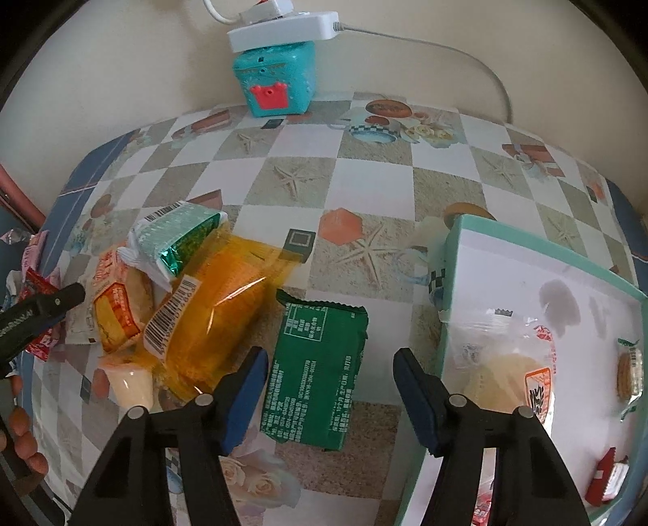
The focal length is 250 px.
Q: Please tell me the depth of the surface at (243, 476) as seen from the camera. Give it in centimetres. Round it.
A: 11 cm.
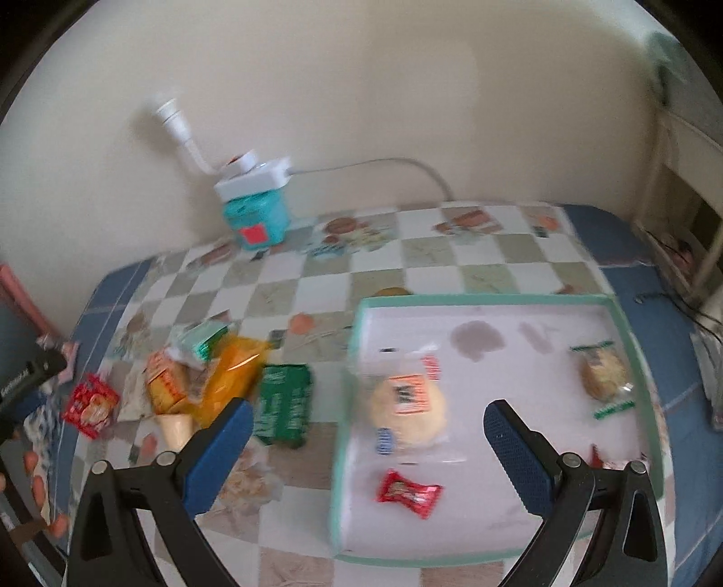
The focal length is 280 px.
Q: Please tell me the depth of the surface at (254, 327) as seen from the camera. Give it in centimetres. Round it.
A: 31 cm.
